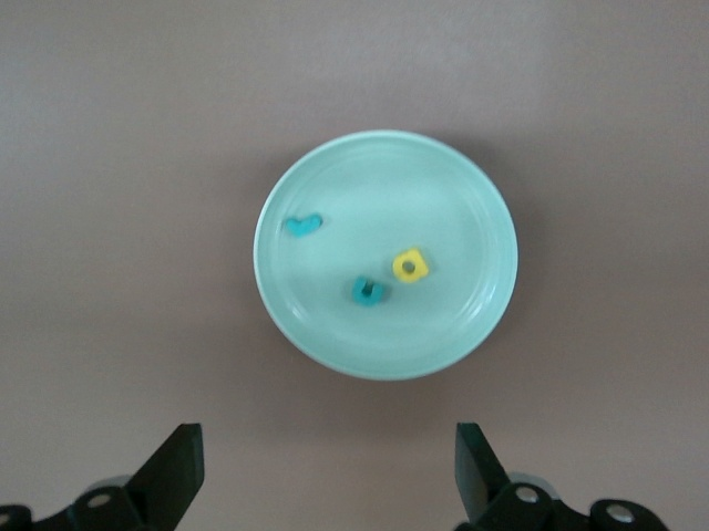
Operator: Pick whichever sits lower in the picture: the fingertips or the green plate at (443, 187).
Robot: In the picture, the fingertips appear lower than the green plate at (443, 187).
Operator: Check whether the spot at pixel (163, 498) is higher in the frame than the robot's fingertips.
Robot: No.
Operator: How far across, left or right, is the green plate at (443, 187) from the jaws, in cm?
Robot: Should be 7.3 cm to the right.
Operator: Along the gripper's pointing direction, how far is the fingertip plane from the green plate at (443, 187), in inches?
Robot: 6.3 in forward.
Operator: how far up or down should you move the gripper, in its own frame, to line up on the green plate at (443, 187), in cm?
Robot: It's 10.9 cm up.
